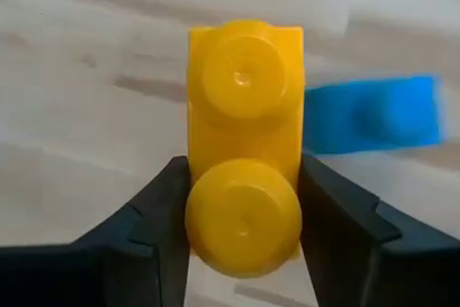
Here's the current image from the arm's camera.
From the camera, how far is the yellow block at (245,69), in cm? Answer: It's 8.3 cm away.
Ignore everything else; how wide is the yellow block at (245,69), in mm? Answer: Maybe 29 mm.
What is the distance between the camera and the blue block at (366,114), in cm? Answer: Looks like 14.2 cm.
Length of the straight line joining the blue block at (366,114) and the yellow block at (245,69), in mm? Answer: ~80 mm
